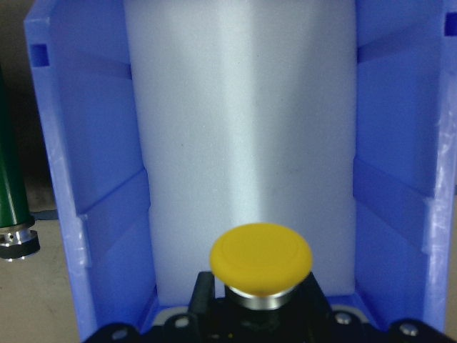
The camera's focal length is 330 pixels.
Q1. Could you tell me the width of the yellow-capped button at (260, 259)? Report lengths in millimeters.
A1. Around 39mm

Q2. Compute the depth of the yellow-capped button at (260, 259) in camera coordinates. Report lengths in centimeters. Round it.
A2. Around 13cm

